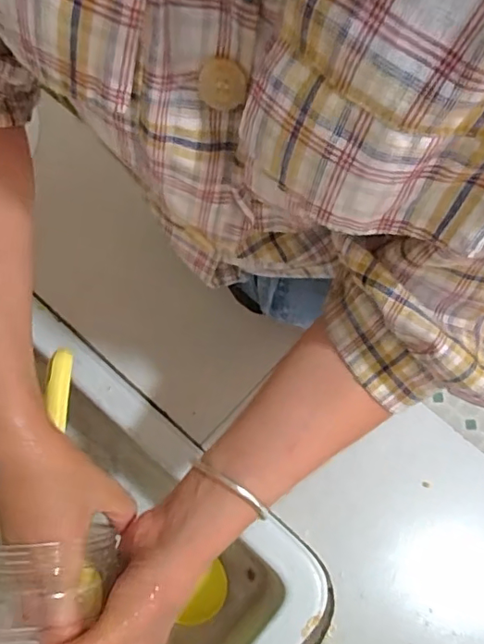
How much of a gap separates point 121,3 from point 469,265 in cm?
17.7

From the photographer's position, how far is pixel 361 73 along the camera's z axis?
0.181 m

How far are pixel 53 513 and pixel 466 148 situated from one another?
278mm

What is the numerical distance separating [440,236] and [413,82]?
63mm

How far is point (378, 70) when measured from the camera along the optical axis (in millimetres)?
177

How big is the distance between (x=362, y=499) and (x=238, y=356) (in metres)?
0.193

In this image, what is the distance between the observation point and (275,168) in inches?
8.83

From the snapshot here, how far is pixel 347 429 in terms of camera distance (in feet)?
1.044

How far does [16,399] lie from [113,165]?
370 mm

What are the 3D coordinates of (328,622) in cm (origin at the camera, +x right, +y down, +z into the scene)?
(8.2, 28.2, 46.6)

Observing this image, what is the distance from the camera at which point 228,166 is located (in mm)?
262

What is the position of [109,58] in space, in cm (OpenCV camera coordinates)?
(-4.9, -9.5, 21.2)

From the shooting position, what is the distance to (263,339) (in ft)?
1.872

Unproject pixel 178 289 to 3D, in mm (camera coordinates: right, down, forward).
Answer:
(-71, -32, 601)

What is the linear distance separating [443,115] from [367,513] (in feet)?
1.377

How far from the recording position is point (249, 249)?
1.044ft

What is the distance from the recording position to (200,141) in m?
0.250

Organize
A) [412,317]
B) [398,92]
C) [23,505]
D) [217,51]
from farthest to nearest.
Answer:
[23,505] → [412,317] → [217,51] → [398,92]

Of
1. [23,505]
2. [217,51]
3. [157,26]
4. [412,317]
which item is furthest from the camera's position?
[23,505]

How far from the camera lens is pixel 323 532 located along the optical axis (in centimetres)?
49.4

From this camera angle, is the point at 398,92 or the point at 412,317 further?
the point at 412,317

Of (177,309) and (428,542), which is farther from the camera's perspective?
(177,309)

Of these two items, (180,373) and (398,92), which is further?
(180,373)
